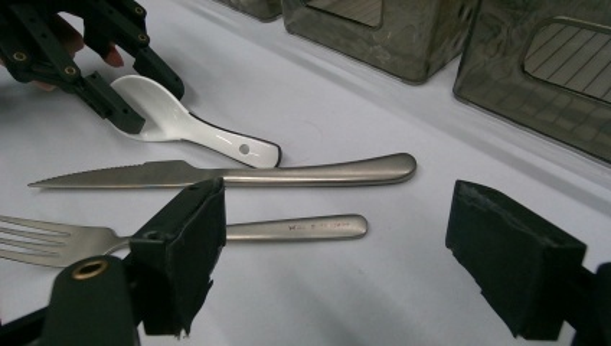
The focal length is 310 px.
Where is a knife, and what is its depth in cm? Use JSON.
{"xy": [386, 169], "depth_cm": 17.0}
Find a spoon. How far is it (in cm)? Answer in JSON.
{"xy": [172, 124], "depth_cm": 21.0}
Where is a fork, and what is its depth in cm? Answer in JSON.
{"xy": [72, 242], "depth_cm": 16.5}
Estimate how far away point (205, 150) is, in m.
0.204
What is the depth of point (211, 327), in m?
0.131
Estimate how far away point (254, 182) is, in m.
0.176
